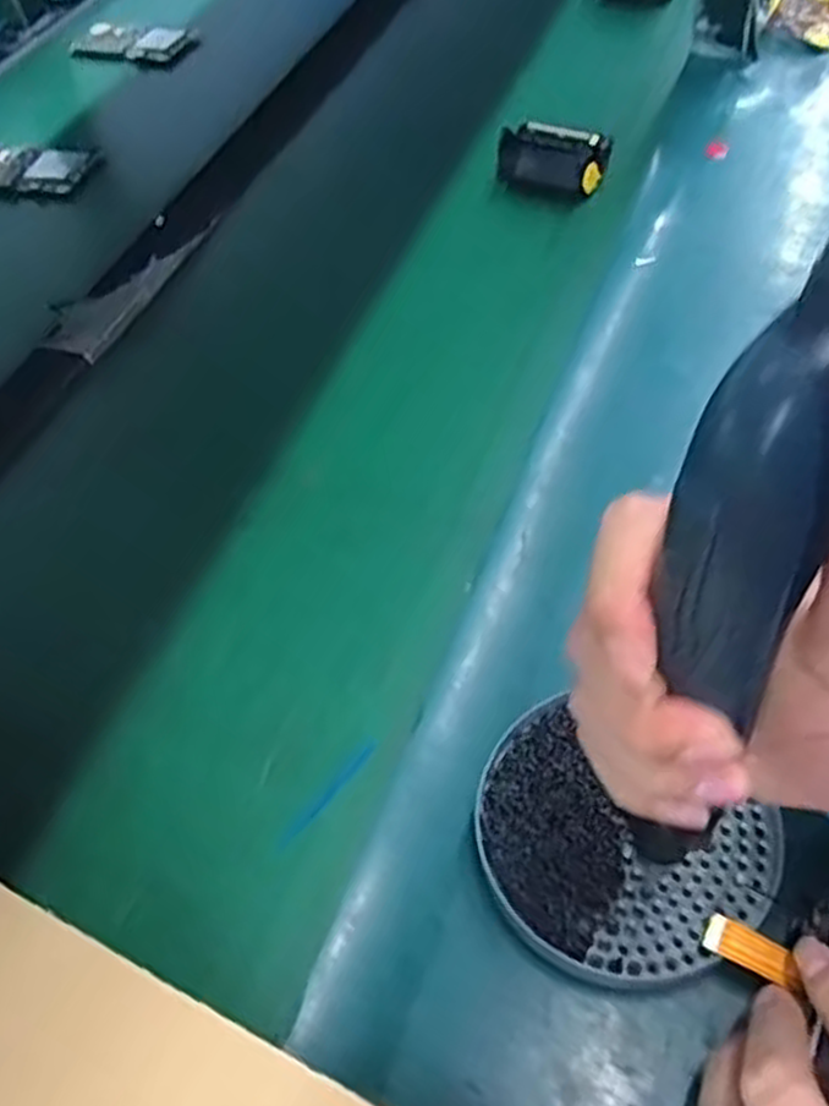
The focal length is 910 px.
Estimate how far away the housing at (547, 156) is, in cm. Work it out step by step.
Edge pixels: (497, 150), (606, 169)
Real size ≈ 8.0 cm
Size in pixels = √((606 - 497)² + (169 - 150)²) = 111 px
Distance = focal length × real size / size in pixels = 910 × 8.0 / 111 = 65.6 cm
